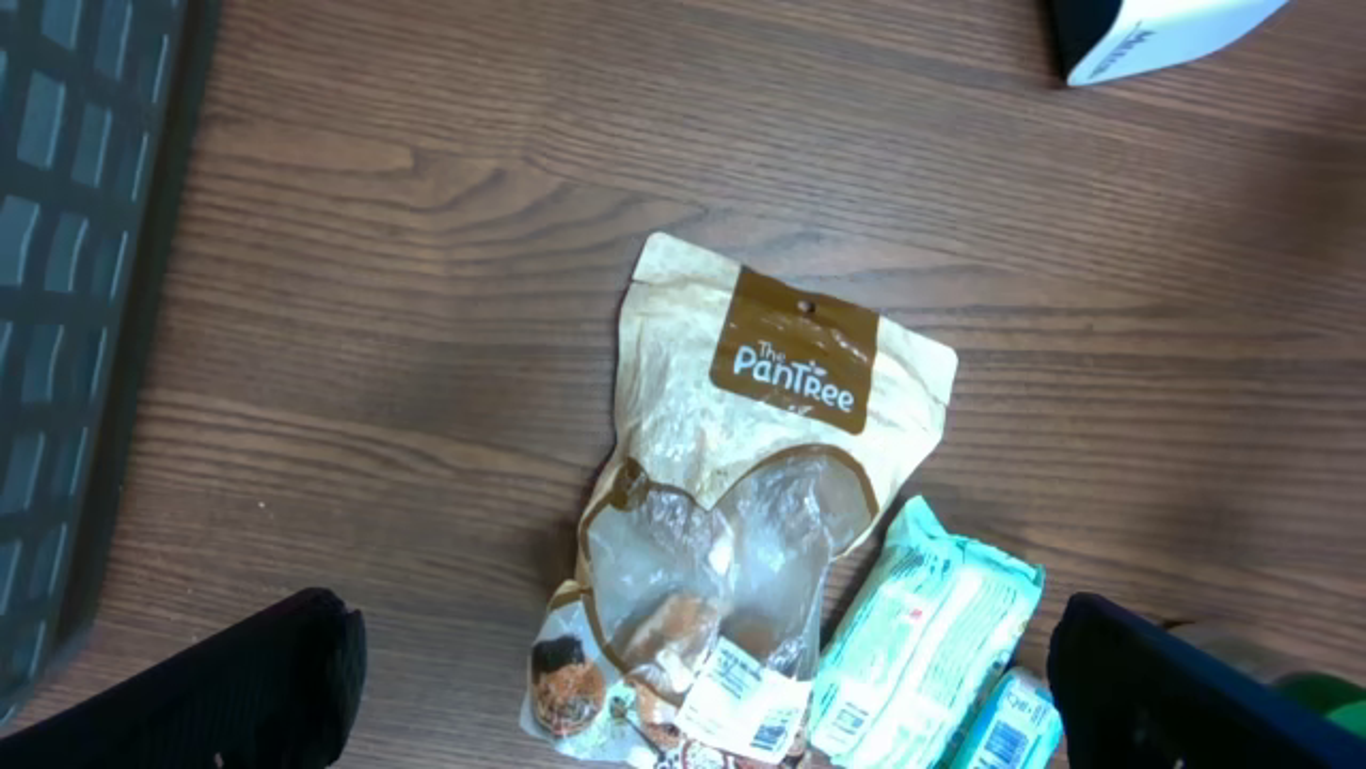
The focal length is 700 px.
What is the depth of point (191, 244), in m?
0.30
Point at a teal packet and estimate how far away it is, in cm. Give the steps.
Location: (931, 629)
Edge pixels: (848, 614), (982, 686)
Apparent span = sqrt((982 - 848)**2 + (686 - 614)**2) = 152 px
True span ~ 6.7 cm
Depth = focal length * true span / apparent span = 700 * 6.7 / 152 = 30.9 cm
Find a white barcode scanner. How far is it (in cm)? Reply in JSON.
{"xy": [1125, 39], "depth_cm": 29.1}
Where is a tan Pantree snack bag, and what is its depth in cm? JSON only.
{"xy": [784, 391], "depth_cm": 28.6}
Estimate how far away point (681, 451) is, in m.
0.28
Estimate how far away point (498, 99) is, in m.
0.31
